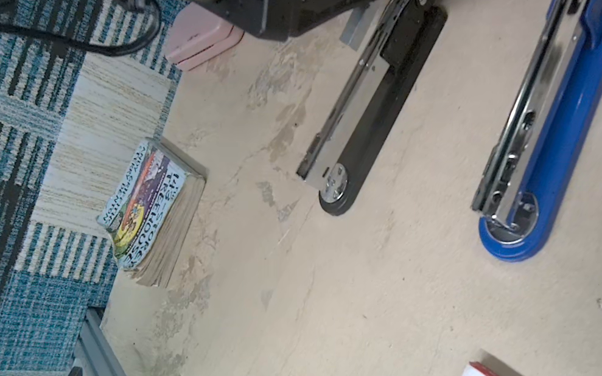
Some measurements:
What's the camera's distance to pixel 283,159? Answer in cm.
39.1

What's the camera's distance to pixel 562,245? Answer in cm.
17.5

What's the camera's distance to pixel 106,5? Answer in cm.
68.6

What's the camera's distance to pixel 585,11? Answer in cm.
17.8

